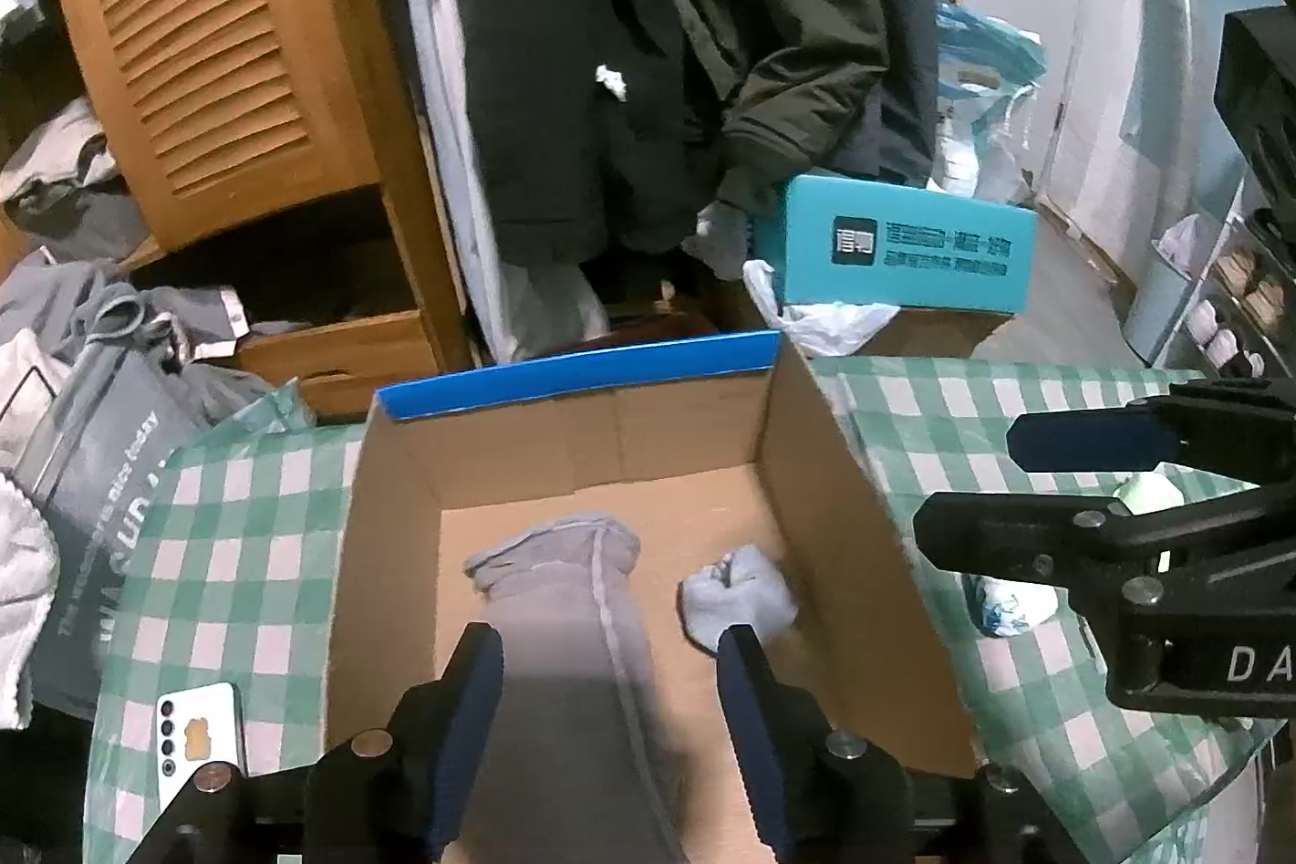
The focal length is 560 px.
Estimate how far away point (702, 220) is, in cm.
61.7
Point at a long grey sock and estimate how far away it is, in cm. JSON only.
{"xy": [583, 698], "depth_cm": 24.2}
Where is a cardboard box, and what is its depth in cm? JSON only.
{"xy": [838, 515], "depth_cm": 25.2}
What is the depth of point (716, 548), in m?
0.33
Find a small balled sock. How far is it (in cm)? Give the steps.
Pixel: (738, 598)
Edges: (682, 631), (785, 579)
Size in pixels = sqrt((785 - 682)**2 + (631 - 579)**2) = 115 px
Actual size ~ 5.7 cm
Distance from the camera = focal length * actual size / size in pixels = 560 * 5.7 / 115 = 27.8 cm
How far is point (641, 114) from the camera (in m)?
0.47
